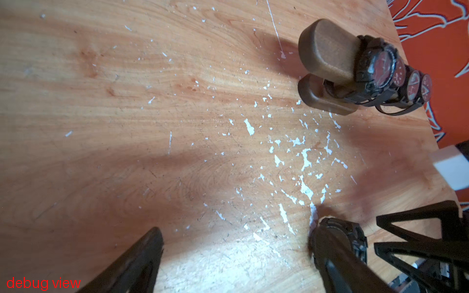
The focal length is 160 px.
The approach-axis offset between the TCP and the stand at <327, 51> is one hundred twenty-nine millimetres.
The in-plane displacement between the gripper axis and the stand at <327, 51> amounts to ninety-three millimetres to the right and ninety millimetres up.
